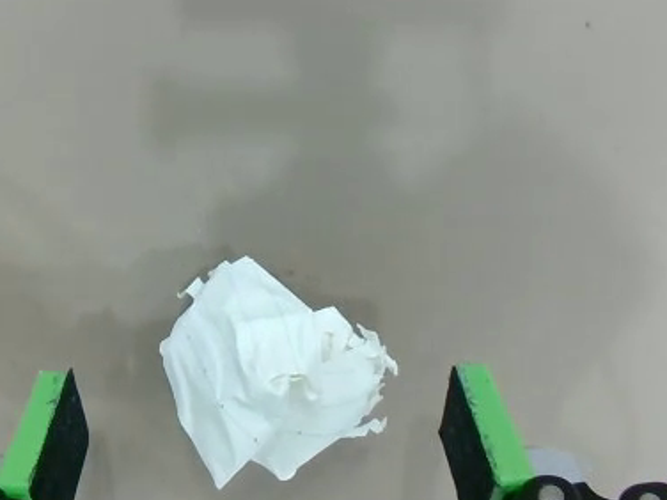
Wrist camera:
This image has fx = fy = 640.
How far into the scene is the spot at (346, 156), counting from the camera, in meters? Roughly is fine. 0.16m.
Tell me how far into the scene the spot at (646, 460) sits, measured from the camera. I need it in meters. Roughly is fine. 0.18m.
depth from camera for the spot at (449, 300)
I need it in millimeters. 167mm.
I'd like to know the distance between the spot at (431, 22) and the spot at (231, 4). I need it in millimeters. 49mm.
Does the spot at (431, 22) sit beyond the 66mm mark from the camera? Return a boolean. True
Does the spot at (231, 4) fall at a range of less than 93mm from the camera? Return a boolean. False
